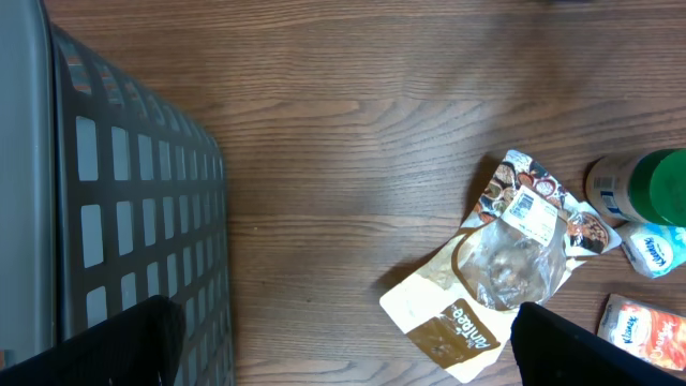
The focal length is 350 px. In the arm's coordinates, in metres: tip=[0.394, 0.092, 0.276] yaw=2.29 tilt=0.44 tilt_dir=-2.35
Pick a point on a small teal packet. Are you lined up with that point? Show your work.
Small teal packet: pixel (654, 242)
Where the gripper would land: (352, 222)
Gap right in the picture ≈ 0.295 m
Gap up in the picture ≈ -0.012 m
Picture right, in the arm's axes = (cos(yaw), sin(yaw)) = (cos(2.29), sin(2.29)) = (-0.659, 0.752)
Picture up, in the arm's axes = (-sin(yaw), cos(yaw)) = (-0.752, -0.659)
Move = gap right × picture right + gap up × picture up = 0.295 × (-0.659, 0.752) + (-0.012) × (-0.752, -0.659) = (-0.185, 0.230) m
Target = tip + move = (0.394, 0.092) + (-0.185, 0.230) = (0.209, 0.322) m
Length of the move = √((-0.185)² + 0.230²) = 0.295 m
Lined up (within 0.02 m)? 0.295 ≥ 0.02, so no
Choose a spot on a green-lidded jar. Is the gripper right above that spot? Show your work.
Green-lidded jar: pixel (635, 180)
Where the gripper would land: (352, 222)
Gap right in the picture ≈ 0.243 m
Gap up in the picture ≈ 0.047 m
Picture right, in the arm's axes = (cos(yaw), sin(yaw)) = (cos(2.29), sin(2.29)) = (-0.659, 0.752)
Picture up, in the arm's axes = (-sin(yaw), cos(yaw)) = (-0.752, -0.659)
Move = gap right × picture right + gap up × picture up = 0.243 × (-0.659, 0.752) + 0.047 × (-0.752, -0.659) = (-0.195, 0.152) m
Target = tip + move = (0.394, 0.092) + (-0.195, 0.152) = (0.199, 0.244) m
Length of the move = √((-0.195)² + 0.152²) = 0.247 m
Lined up (within 0.02 m)? 0.247 ≥ 0.02, so no
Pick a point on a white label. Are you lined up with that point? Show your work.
White label: pixel (530, 214)
Where the gripper would land: (352, 222)
Gap right in the picture ≈ 0.165 m
Gap up in the picture ≈ 0.014 m
Picture right, in the arm's axes = (cos(yaw), sin(yaw)) = (cos(2.29), sin(2.29)) = (-0.659, 0.752)
Picture up, in the arm's axes = (-sin(yaw), cos(yaw)) = (-0.752, -0.659)
Move = gap right × picture right + gap up × picture up = 0.165 × (-0.659, 0.752) + 0.014 × (-0.752, -0.659) = (-0.119, 0.115) m
Target = tip + move = (0.394, 0.092) + (-0.119, 0.115) = (0.275, 0.207) m
Length of the move = √((-0.119)² + 0.115²) = 0.165 m
Lined up (within 0.02 m)? 0.165 ≥ 0.02, so no
